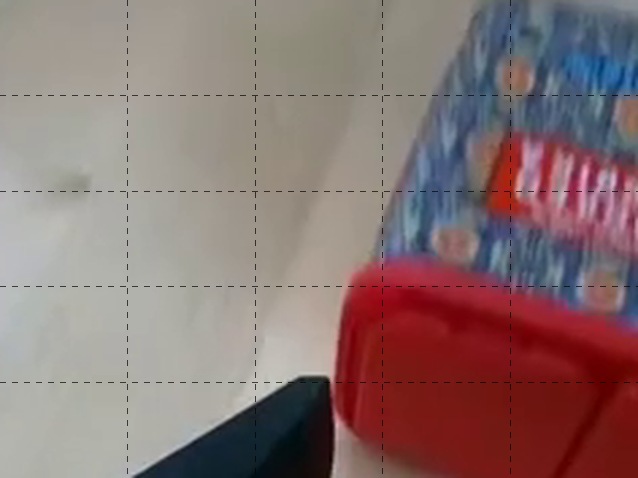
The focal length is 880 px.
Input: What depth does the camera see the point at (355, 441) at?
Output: roughly 159 millimetres
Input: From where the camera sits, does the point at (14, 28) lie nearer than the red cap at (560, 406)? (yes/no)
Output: no
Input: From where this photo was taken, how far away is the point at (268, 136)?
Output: roughly 208 millimetres
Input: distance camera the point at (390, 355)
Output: roughly 126 millimetres
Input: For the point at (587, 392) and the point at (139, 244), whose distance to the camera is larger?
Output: the point at (139, 244)
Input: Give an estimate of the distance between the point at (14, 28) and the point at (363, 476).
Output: roughly 144 millimetres
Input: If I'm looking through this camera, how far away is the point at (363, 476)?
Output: roughly 155 millimetres
